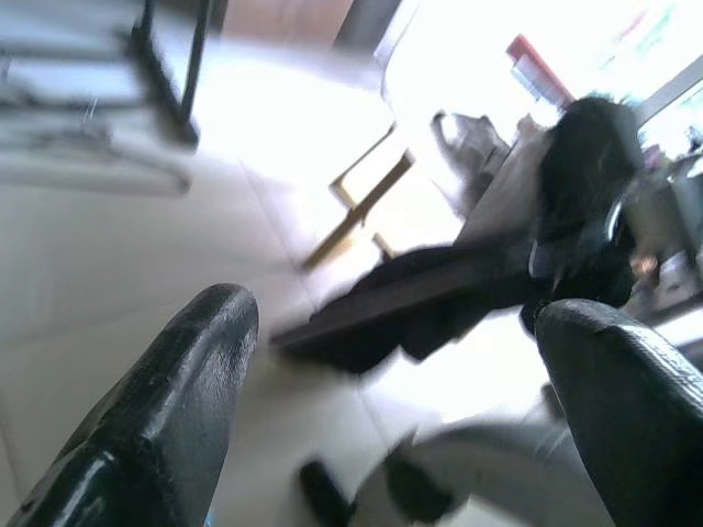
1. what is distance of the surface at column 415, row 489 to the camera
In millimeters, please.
532 mm
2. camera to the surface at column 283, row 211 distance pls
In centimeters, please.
104.6 cm
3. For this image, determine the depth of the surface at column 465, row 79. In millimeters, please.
859 mm
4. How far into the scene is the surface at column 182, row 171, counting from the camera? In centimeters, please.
96.1 cm
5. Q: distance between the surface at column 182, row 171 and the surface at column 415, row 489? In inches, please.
30.8 in
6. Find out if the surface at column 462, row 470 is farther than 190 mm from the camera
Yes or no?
yes
